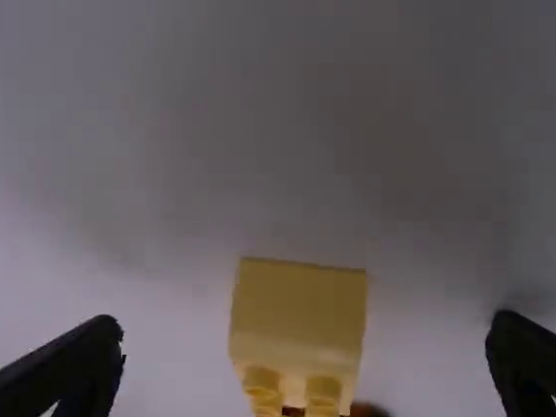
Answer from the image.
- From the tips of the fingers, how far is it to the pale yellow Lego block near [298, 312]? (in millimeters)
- About 7 millimeters from the pale yellow Lego block near [298, 312].
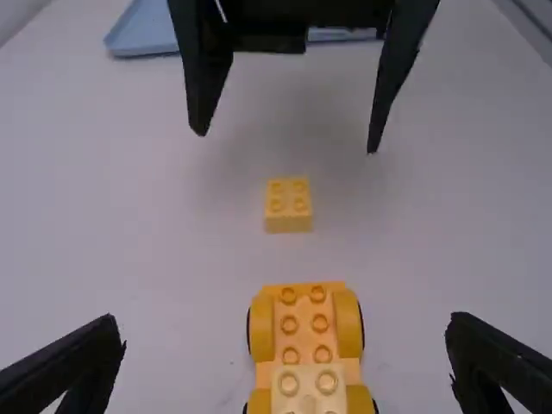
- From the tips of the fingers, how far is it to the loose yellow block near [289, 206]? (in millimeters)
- About 138 millimeters from the loose yellow block near [289, 206].
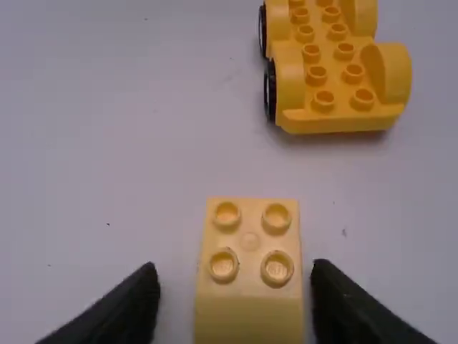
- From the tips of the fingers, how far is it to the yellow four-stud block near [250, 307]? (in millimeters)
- About 17 millimeters from the yellow four-stud block near [250, 307].
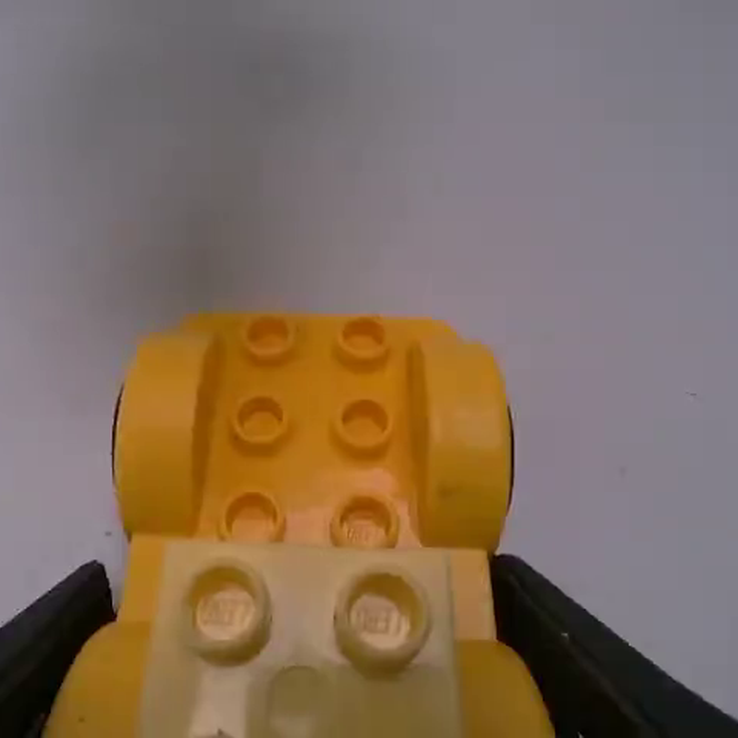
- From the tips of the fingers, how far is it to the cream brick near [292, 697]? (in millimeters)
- About 30 millimeters from the cream brick near [292, 697].
